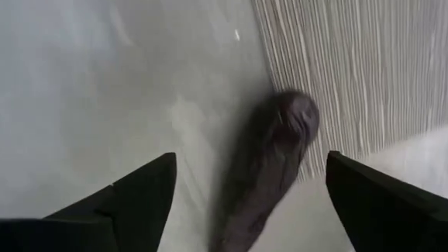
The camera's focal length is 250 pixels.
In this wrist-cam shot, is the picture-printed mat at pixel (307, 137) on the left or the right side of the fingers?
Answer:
Not visible.
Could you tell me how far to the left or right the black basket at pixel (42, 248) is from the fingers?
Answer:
Not in this picture.
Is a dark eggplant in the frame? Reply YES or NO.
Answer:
YES.
